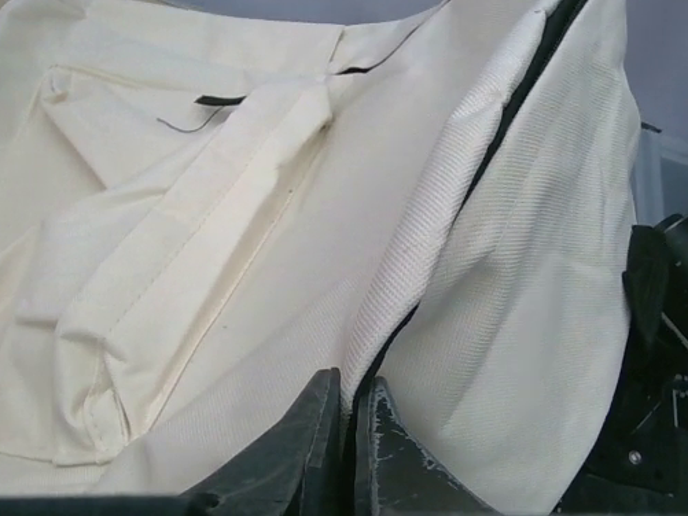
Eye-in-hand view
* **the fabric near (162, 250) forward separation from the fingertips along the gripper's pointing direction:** 5.2 in.
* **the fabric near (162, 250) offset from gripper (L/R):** 4.1 in left.
